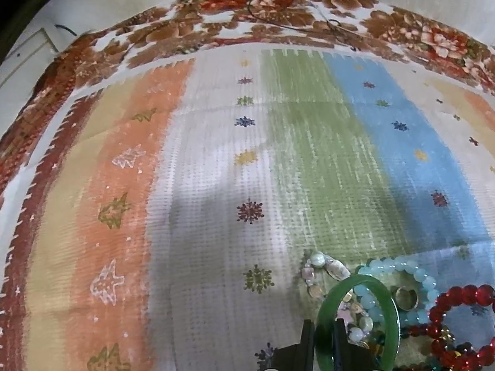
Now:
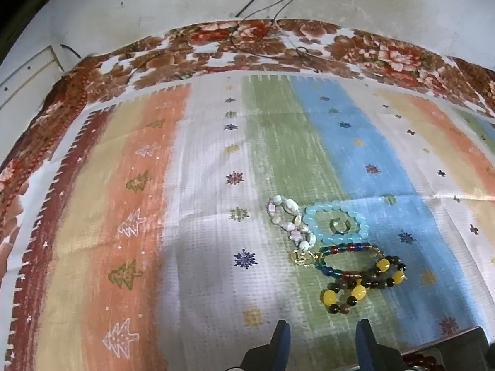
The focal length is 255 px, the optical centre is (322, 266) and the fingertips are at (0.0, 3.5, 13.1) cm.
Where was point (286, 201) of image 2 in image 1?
[330, 262]
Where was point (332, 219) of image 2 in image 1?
[393, 285]
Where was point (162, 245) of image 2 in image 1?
[150, 326]
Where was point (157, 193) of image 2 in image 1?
[137, 235]
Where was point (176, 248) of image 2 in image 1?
[170, 334]
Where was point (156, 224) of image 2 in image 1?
[139, 289]
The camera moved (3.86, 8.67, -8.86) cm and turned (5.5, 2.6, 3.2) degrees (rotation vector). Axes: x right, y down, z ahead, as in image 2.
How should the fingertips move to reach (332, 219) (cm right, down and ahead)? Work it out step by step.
In image 1: (393, 285)
Lens distortion: small
Without the rotation = (393, 285) rotated by (-5.5, -2.6, -3.2) degrees = (383, 306)
Shift in y = 306 - 219 = 87 px
Pixels from centre = 306 - 266 = 40 px
Depth = (focal length · move down - pixels from centre · move ahead) / shift = (255 · 8.67 - 40 · (-8.86)) / 87 = (2210.85 - (-354.4)) / 87 = 2565.25 / 87 = 29.5 cm
Right of the camera ≈ 1.1 cm
Down from the camera ≈ -5.6 cm
Offset = (right, down, depth) - fingertips = (1.1, -5.6, 29.5) - (0.0, 3.5, 13.1) = (1.1, -9.1, 16.4) cm
Between the fingers? no
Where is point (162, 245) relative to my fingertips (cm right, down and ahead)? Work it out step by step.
In image 1: (150, 326)
Lens distortion: too large to triangulate
Depth by eye ≈ 22.6 cm
Right of the camera ≈ -16.6 cm
Down from the camera ≈ -2.2 cm
Offset = (right, down, depth) - fingertips = (-16.6, -2.2, 22.6) - (0.0, 3.5, 13.1) = (-16.6, -5.7, 9.5) cm
Between the fingers? no
